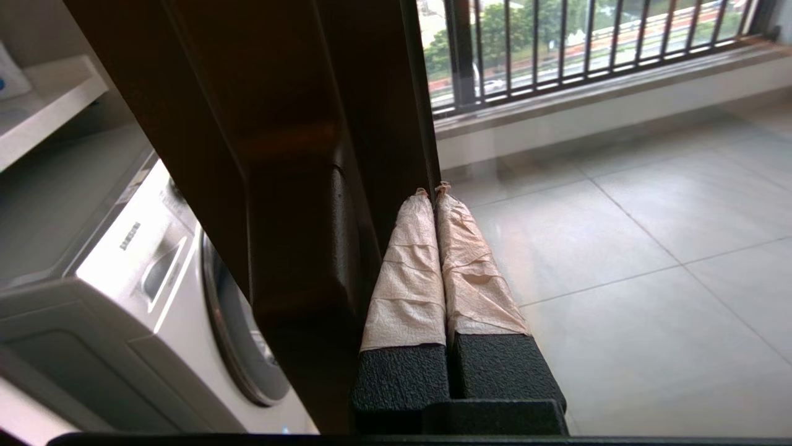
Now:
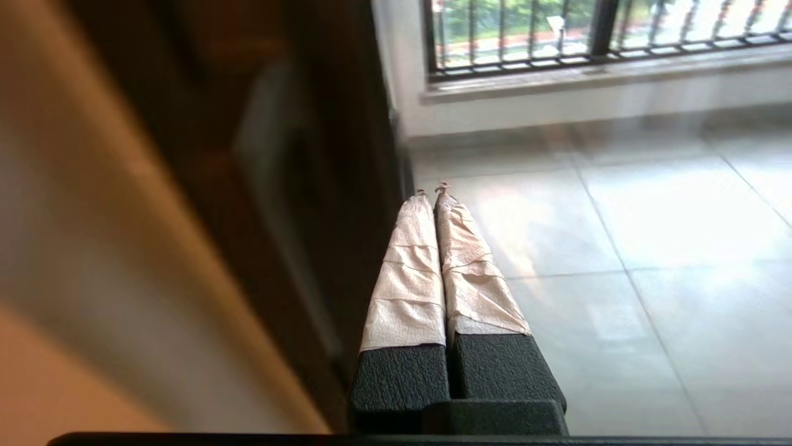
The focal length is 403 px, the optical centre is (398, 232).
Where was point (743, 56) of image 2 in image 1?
[585, 92]
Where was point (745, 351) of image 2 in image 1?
[624, 373]
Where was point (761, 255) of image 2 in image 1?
[629, 272]
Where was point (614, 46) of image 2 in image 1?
[472, 93]
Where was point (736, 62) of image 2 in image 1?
[580, 97]
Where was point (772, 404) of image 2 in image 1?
[651, 424]
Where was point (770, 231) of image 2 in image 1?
[634, 248]
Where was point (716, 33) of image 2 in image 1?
[559, 74]
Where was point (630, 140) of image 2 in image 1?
[507, 177]
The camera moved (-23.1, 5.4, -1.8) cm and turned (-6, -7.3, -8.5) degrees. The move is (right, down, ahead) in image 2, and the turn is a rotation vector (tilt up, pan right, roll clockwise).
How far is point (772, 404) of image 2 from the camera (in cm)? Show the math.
Same point in image 1: (651, 424)
Lens distortion: small
With the camera's turn undone = (651, 424) rotated by (6, 7.3, 8.5) degrees = (683, 428)
Shift in x = 683 - 772 = -89 px
Pixels from centre = 683 - 398 = 285 px
Depth = (focal length * move right - pixels from centre * move ahead) / shift = (403 * (-23.1) - 285 * (-1.8)) / (-89) = (-9309.3 - (-513)) / (-89) = -8796.3 / (-89) = 98.8 cm
